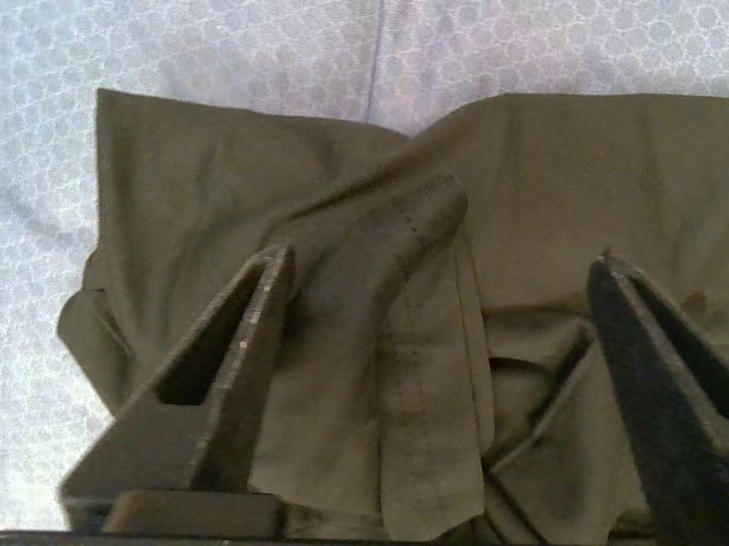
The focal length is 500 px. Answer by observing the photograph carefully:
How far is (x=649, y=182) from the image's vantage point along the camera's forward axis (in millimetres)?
166

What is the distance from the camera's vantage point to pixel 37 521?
0.791ft

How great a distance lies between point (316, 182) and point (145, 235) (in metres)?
0.059

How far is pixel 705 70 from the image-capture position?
160 mm

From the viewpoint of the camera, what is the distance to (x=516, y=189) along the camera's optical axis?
0.163 m

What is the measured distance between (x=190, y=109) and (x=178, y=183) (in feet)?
0.083

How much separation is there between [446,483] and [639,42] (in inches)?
6.36

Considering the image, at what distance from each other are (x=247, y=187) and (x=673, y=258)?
0.149 m

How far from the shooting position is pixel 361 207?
15.6cm

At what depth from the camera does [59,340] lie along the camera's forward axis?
0.195 m

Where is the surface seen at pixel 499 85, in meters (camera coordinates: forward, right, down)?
(0.166, 0.046, -0.064)

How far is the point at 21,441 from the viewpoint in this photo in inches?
9.00

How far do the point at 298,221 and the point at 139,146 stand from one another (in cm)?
5.8

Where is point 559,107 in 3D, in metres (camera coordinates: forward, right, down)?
(0.164, 0.066, -0.057)

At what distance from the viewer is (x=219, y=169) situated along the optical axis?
0.535ft

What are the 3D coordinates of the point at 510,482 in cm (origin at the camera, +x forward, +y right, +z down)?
(17.6, 5.4, 7.7)

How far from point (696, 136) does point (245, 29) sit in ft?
0.528

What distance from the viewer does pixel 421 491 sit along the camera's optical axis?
6.22 inches
